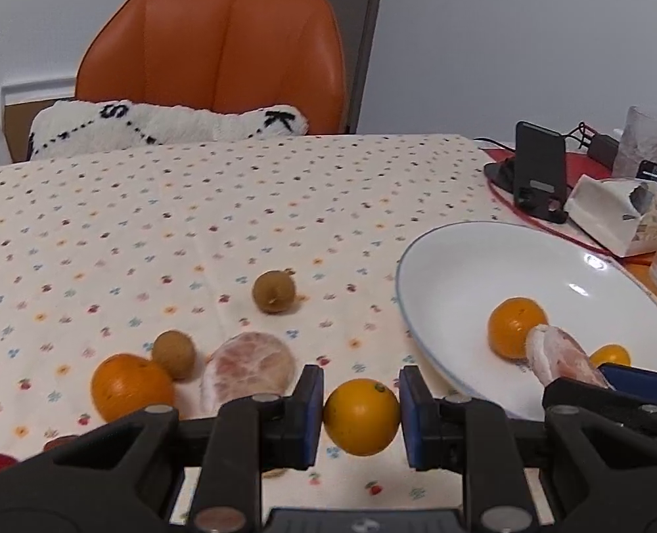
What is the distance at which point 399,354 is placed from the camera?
29.9cm

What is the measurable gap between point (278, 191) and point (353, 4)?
59.69 inches

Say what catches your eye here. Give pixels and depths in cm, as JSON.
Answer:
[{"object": "white plate", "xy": [454, 256], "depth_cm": 34.9}, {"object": "phone stand", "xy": [540, 171], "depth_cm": 49.5}, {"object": "small orange", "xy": [362, 417], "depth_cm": 13.3}, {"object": "orange chair", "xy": [218, 53], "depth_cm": 79.4}, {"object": "tissue box", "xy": [619, 211], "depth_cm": 41.7}]

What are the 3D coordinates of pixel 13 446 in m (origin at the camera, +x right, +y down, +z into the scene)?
(-0.165, 0.092, 0.203)

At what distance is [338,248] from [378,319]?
85mm

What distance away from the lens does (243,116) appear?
2.467ft

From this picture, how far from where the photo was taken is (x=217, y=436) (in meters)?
0.088

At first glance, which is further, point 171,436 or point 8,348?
point 8,348

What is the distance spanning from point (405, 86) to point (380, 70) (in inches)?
7.13

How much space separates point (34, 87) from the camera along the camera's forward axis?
137.7 centimetres

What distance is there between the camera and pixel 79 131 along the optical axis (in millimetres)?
689

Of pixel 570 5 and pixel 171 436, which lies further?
pixel 570 5

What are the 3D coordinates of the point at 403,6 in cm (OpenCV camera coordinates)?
(24.9, -91.7, 153.8)

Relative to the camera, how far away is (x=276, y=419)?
10.8 centimetres

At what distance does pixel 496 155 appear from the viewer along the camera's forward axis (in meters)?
0.625

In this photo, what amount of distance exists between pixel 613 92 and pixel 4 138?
1740 mm

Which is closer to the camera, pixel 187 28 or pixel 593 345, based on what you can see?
pixel 593 345

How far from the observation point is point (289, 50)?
0.756 meters
